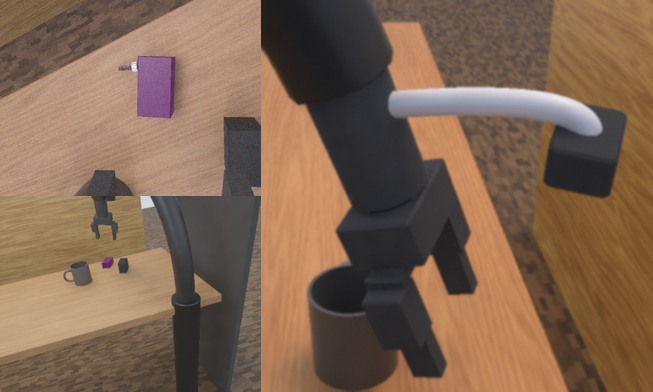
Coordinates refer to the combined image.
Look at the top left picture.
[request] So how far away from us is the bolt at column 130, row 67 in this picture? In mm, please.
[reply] It's 278 mm away.
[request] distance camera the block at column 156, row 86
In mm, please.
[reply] It's about 253 mm away.
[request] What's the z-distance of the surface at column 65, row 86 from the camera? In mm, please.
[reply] It's roughly 318 mm from the lens.
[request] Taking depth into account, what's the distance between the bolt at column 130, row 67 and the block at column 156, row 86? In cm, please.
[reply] ~4.4 cm
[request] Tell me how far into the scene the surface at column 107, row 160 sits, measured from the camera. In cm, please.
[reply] About 31.8 cm.
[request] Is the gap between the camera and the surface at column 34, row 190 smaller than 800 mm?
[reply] Yes
